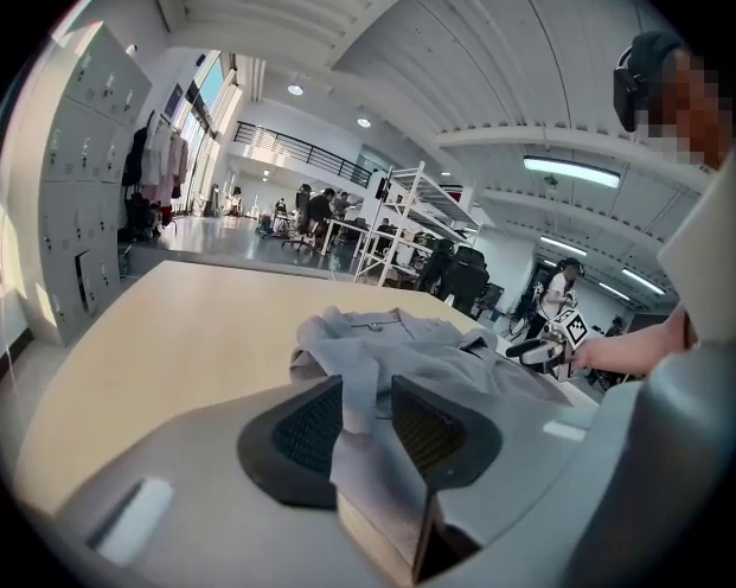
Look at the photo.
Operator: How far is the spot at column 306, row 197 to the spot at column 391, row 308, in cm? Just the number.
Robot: 302.4
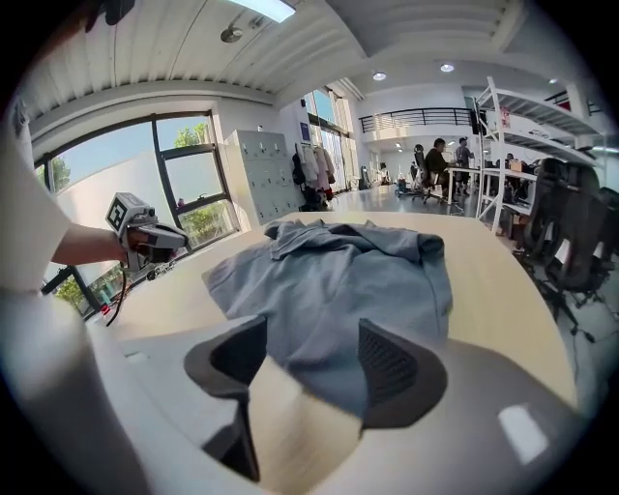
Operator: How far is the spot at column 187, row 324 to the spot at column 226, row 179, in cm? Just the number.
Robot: 253.1
